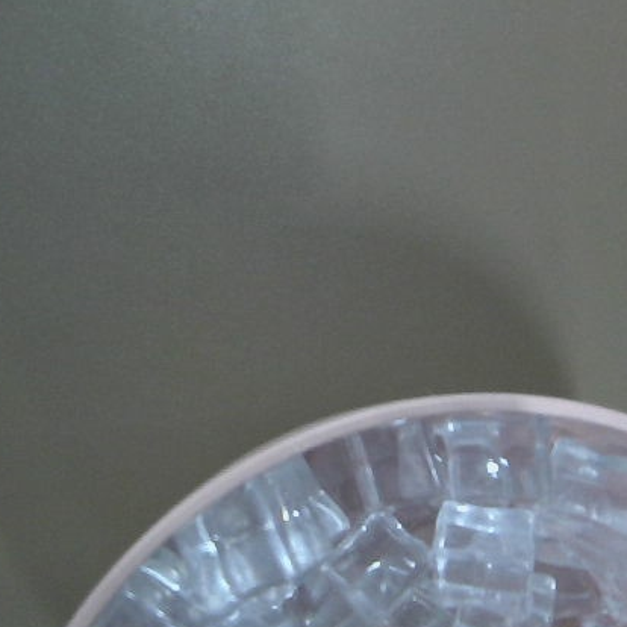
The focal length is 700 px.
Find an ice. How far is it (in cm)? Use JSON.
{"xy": [485, 544], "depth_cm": 19.4}
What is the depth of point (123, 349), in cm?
23.2
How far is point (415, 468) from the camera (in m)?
0.194
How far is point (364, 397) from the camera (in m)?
0.246
